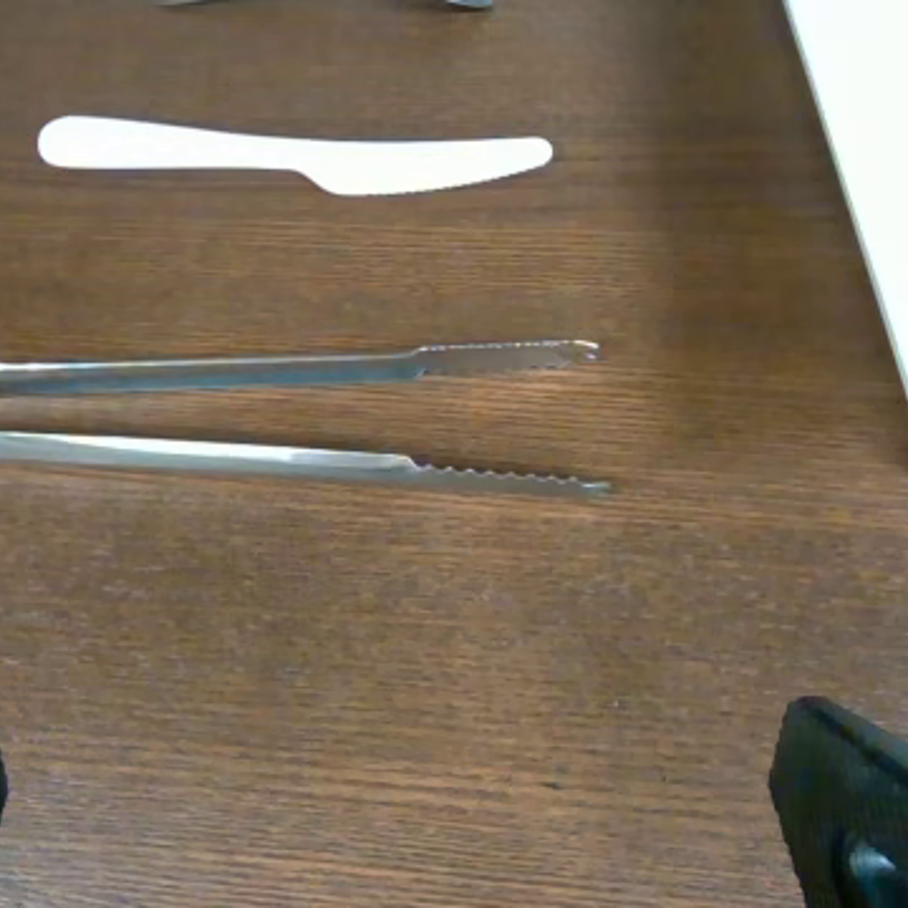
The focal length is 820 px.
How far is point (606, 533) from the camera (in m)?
0.203
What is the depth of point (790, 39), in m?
0.274
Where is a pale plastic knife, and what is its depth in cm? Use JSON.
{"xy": [84, 142], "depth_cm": 28.6}
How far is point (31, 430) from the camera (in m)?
0.235
